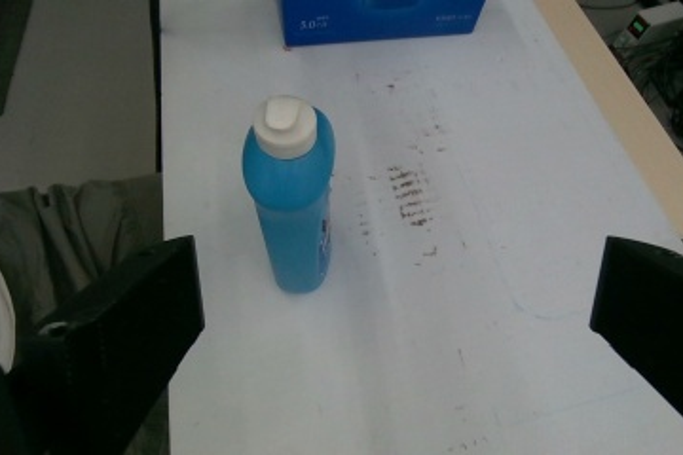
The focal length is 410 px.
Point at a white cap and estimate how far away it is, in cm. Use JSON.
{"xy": [283, 122], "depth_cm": 20.0}
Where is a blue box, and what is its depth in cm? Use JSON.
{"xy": [321, 21], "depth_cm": 47.8}
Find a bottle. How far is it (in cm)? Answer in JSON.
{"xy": [287, 165], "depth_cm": 21.9}
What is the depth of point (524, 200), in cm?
42.9
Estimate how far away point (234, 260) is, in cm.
37.4
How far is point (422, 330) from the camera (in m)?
0.359
